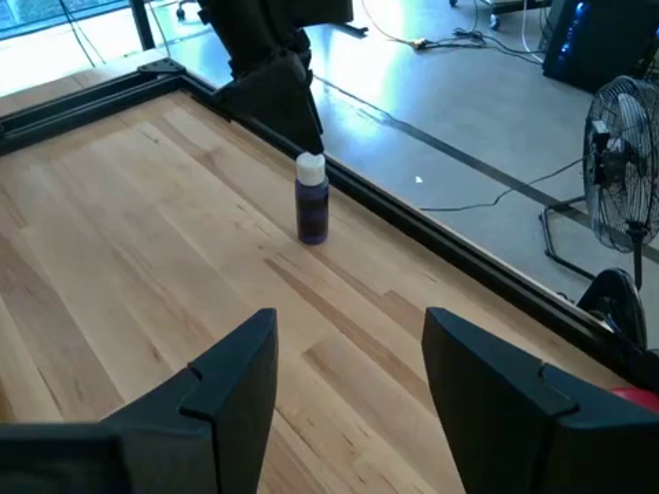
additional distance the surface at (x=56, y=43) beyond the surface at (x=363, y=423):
2.628 m
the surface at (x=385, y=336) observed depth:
0.402 m
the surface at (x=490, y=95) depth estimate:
2.493 m
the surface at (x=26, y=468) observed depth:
0.034 m
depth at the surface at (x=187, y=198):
0.535 m
